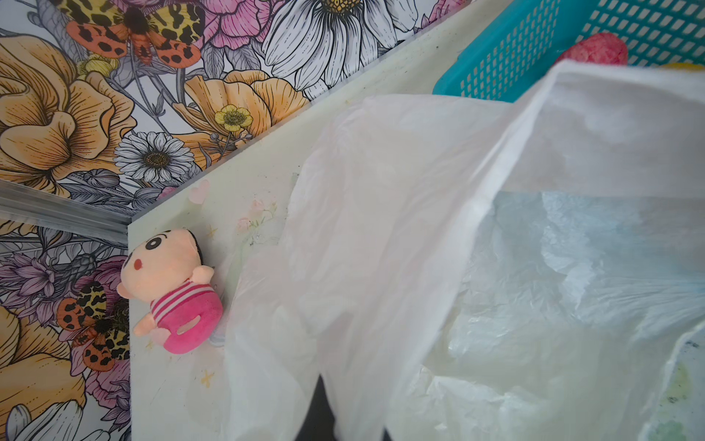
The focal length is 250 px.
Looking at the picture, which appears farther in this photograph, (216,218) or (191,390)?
(216,218)

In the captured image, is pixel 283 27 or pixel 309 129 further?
pixel 309 129

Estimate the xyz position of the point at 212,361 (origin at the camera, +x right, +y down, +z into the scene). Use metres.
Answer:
(-0.203, 0.211, 0.378)

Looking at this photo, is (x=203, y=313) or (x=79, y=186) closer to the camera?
(x=203, y=313)

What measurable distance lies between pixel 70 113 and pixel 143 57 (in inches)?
5.48

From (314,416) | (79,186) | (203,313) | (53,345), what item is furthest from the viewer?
(79,186)

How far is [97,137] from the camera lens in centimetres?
40.1

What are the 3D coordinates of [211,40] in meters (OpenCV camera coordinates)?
(-0.192, -0.233, 0.355)

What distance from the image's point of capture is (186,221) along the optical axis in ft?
1.580

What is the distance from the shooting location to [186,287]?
36.3 centimetres

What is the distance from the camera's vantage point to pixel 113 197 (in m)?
0.502

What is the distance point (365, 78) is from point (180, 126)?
34.5 cm

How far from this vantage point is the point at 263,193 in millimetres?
447

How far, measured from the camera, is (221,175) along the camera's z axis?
492mm

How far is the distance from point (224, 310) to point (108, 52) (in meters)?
0.369

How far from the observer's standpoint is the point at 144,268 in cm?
35.7

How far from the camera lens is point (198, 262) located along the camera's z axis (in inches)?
15.59

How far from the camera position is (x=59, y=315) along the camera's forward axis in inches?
16.01

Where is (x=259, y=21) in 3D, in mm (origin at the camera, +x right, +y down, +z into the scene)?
(-124, -261, 360)

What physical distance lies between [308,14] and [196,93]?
0.215 meters

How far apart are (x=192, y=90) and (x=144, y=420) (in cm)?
49.1

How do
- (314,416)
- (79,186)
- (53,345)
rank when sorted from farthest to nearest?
1. (79,186)
2. (53,345)
3. (314,416)

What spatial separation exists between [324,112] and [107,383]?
58.3 centimetres
